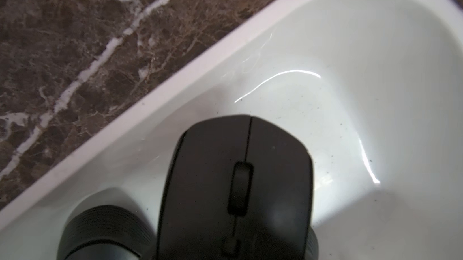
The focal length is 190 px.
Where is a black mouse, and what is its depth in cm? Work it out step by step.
Location: (202, 253)
Edge pixels: (160, 210), (309, 222)
Span in pixels = √((309 - 160)² + (222 - 210)²) = 149 px
Actual span ≈ 5.1 cm
Distance from the camera = focal length × actual span / span in pixels = 190 × 5.1 / 149 = 6.5 cm
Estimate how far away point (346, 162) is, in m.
0.131
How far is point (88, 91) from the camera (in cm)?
12.6
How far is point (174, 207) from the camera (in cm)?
6.6
